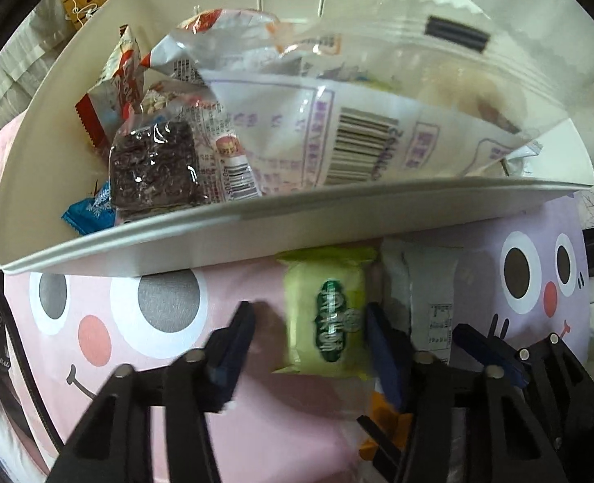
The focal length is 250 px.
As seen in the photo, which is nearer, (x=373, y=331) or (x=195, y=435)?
(x=195, y=435)

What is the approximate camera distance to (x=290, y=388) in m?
0.112

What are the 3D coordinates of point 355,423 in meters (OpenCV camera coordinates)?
(0.031, 0.099, 0.108)

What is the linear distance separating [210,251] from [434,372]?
9.1cm

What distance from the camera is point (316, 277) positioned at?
0.112 meters

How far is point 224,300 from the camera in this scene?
121 millimetres

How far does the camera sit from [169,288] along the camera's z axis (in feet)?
0.394

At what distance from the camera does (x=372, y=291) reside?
124 millimetres

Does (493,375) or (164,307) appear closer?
(493,375)

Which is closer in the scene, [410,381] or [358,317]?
[410,381]

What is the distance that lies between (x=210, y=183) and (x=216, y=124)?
0.040 meters

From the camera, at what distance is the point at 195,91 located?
134 millimetres

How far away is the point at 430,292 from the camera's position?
0.412 ft

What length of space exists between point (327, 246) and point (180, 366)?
0.083 m

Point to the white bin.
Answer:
(266, 229)

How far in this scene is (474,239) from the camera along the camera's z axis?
136mm

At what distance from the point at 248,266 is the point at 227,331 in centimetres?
3.9

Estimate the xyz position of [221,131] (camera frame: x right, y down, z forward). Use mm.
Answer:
(-44, -63, 131)

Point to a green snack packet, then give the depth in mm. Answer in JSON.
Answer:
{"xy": [328, 315], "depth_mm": 107}
